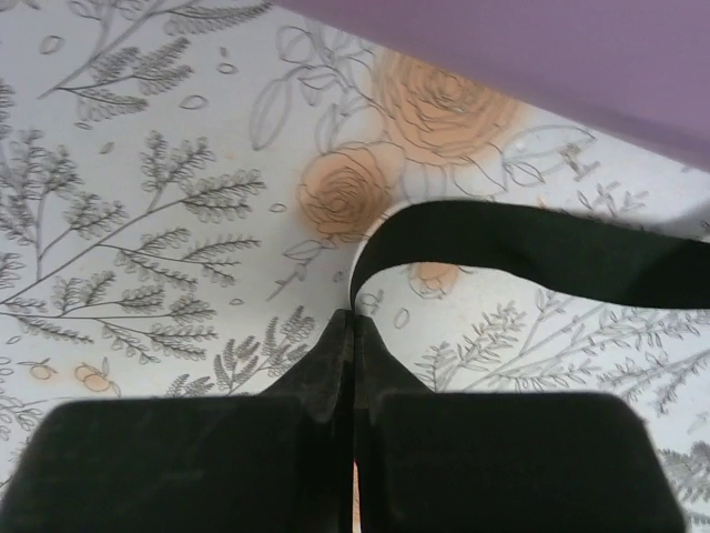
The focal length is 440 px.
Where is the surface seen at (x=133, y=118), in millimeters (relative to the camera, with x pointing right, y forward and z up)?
(-60, 120, 41)

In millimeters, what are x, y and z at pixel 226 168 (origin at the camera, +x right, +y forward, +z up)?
(-36, 127, 29)

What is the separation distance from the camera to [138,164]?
0.13m

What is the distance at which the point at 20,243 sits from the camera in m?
0.14

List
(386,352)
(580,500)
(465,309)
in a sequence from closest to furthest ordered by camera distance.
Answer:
(580,500)
(386,352)
(465,309)

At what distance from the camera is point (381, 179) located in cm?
12.8

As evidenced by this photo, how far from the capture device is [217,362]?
0.16 m

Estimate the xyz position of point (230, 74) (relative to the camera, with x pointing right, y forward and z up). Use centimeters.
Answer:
(-3.2, 11.4, 5.1)

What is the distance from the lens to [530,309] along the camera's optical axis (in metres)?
0.15

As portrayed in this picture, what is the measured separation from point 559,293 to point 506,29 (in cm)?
8.5

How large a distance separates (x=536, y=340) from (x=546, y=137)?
0.07 metres

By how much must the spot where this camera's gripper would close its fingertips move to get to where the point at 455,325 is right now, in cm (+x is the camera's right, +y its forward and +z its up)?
(3.6, 0.5, -0.2)

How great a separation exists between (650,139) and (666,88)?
1.4cm

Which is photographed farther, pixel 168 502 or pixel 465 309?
pixel 465 309

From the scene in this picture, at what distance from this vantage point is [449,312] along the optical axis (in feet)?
0.49

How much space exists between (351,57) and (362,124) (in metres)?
0.02

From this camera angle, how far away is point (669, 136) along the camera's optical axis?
12.4cm

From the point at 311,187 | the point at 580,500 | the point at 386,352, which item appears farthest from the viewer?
the point at 311,187

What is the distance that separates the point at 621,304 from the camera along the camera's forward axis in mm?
150

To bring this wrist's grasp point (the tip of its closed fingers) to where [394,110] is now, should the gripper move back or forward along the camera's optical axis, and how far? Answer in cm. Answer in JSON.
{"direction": "back", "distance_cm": 3.0}

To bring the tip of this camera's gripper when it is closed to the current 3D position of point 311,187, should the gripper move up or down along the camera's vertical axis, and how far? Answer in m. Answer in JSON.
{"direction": "up", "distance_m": 0.043}

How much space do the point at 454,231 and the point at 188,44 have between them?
9.1 centimetres

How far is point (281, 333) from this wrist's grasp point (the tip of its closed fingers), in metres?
0.03

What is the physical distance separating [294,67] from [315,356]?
7.5 centimetres

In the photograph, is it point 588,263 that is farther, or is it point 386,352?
point 588,263

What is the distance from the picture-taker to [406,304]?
0.15 m

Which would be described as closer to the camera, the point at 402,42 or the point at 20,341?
the point at 402,42
